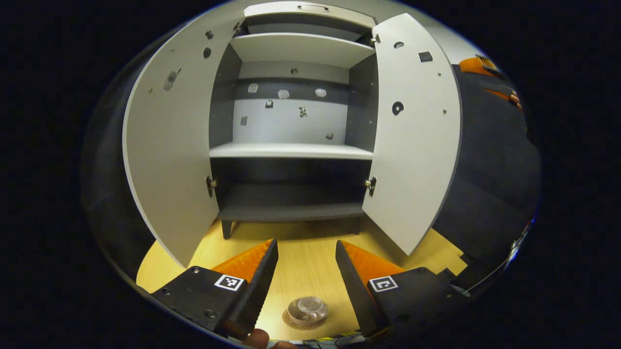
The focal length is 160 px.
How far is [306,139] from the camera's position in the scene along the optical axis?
621mm

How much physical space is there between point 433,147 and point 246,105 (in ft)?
2.06

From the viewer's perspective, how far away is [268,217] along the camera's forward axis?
1.232 ft

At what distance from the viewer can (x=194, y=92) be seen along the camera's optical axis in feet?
0.63

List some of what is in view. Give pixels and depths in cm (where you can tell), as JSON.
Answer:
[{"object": "grey two-door cabinet", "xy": [290, 150], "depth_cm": 36.8}, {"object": "small clear plastic bottle", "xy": [306, 308]}, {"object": "light wooden counter", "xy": [305, 261], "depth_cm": 36.3}, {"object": "round printed coaster", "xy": [290, 320]}]

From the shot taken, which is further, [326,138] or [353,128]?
[326,138]

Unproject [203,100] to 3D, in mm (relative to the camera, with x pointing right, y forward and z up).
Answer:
(-234, 239, 190)

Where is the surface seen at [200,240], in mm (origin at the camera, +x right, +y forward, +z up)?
(-236, 244, -155)

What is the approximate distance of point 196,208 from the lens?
0.26 meters

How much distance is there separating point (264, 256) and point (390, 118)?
0.38m

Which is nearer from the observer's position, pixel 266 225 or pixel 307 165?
pixel 266 225

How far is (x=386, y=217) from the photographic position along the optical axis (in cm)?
32.2

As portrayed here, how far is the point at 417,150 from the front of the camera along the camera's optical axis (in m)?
0.24

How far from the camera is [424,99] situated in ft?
0.65

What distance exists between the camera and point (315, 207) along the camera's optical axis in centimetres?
43.3

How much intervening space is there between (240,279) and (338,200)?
42.5 centimetres

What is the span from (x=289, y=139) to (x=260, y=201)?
310 millimetres

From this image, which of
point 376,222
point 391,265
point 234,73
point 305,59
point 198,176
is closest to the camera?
point 391,265
